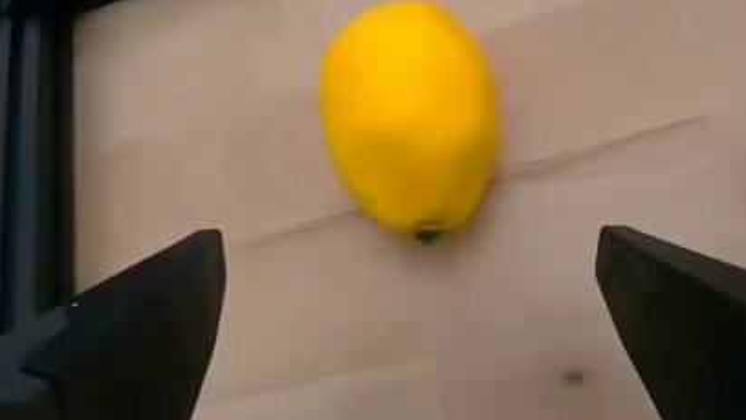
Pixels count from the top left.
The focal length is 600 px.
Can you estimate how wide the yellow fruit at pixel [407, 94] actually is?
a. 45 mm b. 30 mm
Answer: a.
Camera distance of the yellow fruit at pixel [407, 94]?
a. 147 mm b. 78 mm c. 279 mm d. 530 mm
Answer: a.
